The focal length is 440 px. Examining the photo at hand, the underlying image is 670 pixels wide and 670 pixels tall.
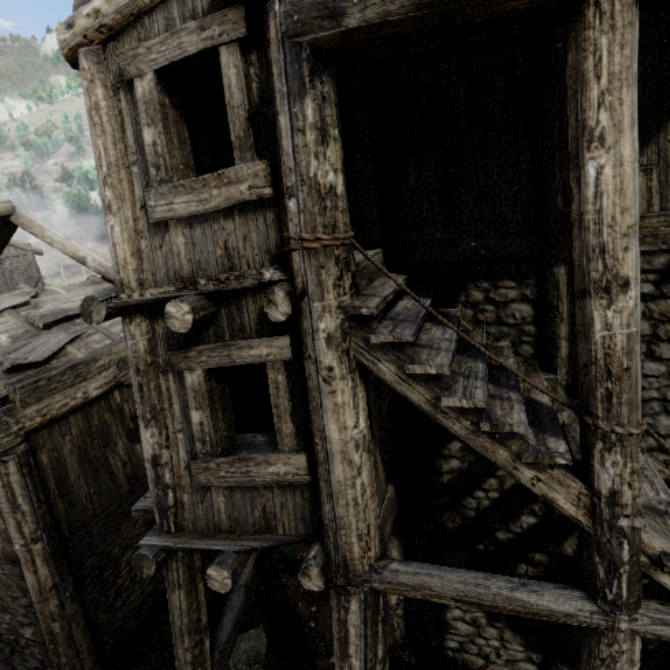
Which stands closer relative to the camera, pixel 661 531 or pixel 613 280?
pixel 613 280

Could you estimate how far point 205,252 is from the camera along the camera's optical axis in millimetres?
4320

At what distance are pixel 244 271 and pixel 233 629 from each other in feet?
17.3

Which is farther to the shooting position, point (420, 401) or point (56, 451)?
point (56, 451)

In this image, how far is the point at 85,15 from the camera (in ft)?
12.9

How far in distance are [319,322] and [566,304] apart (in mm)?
3162

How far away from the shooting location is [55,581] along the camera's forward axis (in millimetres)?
7519

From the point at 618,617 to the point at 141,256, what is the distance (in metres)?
5.42

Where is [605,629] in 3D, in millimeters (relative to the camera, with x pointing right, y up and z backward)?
(2287, -2480, -3780)

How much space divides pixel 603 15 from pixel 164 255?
409 cm

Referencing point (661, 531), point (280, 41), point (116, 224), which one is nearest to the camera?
point (280, 41)

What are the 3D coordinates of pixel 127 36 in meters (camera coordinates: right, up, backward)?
(-1.91, 2.76, -3.93)

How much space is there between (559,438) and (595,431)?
1.14ft

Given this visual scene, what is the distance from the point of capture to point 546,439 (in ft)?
12.1

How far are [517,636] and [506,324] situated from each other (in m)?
4.75

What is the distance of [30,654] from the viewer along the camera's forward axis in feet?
26.8

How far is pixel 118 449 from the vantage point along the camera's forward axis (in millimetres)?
9143

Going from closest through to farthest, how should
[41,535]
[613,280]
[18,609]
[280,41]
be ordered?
[613,280] < [280,41] < [41,535] < [18,609]

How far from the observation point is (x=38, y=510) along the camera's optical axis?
735 cm

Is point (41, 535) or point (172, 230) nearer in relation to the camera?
point (172, 230)

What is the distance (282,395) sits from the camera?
4402 millimetres

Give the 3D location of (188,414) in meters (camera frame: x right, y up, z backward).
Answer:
(-1.59, -0.85, -4.88)

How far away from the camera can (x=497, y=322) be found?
5.56 meters
